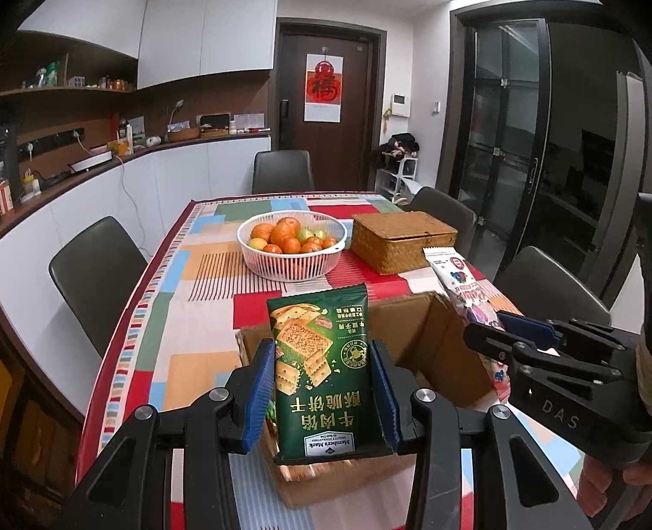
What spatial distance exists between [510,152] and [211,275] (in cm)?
172.9

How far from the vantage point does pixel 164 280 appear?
0.53m

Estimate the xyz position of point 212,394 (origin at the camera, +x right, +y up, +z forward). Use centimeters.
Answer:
(-3.7, -4.2, 7.3)

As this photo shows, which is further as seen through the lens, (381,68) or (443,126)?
(381,68)

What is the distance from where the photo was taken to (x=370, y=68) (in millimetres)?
1940

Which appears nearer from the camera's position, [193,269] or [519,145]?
[193,269]

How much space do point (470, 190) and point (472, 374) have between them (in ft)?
6.01

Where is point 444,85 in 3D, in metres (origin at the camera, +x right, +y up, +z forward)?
(0.919, 1.413, 1.536)

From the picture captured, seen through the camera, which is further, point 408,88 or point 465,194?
point 408,88

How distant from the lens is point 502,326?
15.5 centimetres

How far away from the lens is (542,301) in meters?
0.52

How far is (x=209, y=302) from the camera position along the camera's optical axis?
0.48 m

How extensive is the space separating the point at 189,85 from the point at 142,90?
39.3cm

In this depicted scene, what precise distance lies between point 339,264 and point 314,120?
2.02 m

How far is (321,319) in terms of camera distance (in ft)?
0.41

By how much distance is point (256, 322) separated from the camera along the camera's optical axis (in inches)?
17.54

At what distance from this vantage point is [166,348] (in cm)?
37.0
